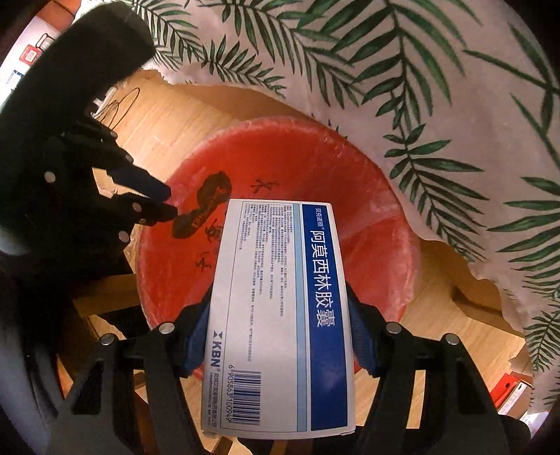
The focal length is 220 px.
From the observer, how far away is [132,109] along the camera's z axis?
0.662 meters

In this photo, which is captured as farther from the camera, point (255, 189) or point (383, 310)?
point (255, 189)

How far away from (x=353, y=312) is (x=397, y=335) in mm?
26

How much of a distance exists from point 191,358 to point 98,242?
0.228ft

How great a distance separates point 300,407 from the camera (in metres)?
0.065

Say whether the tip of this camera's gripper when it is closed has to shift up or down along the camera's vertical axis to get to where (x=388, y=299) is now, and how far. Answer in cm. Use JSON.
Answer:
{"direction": "down", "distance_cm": 2.4}

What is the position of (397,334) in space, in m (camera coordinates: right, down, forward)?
(0.048, 0.040, 0.068)

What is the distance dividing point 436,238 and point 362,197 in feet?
0.307

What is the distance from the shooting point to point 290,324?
3.51 inches

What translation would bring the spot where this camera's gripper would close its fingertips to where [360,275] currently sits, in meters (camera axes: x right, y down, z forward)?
(0.097, 0.013, 0.108)

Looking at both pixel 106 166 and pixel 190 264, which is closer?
pixel 106 166

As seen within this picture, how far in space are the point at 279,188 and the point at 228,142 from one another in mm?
140

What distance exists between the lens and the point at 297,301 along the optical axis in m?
0.096

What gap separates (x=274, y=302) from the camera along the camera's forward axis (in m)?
0.096

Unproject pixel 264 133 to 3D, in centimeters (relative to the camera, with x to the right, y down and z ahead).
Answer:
(-1.4, -10.6, 21.2)

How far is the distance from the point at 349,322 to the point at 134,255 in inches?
26.84

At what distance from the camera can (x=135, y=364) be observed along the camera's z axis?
0.191 feet

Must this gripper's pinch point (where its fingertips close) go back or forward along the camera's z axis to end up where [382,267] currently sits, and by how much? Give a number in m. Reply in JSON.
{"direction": "forward", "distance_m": 0.059}

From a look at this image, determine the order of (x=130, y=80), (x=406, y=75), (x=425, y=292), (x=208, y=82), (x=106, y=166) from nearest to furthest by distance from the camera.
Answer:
(x=406, y=75) < (x=106, y=166) < (x=208, y=82) < (x=425, y=292) < (x=130, y=80)

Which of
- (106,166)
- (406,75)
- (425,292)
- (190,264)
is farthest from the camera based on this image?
(425,292)

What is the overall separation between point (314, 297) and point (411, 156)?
3.89 inches

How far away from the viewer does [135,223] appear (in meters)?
0.111

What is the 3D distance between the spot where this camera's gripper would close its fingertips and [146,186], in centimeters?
13.0

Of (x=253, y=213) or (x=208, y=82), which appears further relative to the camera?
(x=208, y=82)

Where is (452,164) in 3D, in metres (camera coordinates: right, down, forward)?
(0.088, -0.034, 0.078)

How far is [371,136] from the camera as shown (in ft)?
0.415

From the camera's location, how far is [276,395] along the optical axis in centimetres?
6.8
